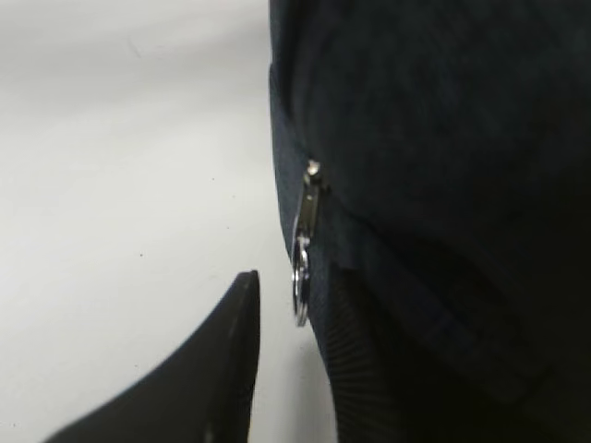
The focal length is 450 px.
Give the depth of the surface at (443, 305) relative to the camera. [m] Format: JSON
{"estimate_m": 0.09}
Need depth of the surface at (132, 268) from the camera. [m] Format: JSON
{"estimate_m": 0.20}
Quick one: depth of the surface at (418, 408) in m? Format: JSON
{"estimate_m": 0.06}
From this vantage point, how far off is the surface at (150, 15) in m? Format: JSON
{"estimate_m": 0.36}
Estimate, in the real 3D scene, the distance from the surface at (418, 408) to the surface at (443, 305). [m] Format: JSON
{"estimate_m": 0.03}
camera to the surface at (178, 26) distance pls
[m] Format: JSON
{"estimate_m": 0.35}
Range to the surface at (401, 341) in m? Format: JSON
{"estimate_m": 0.08}
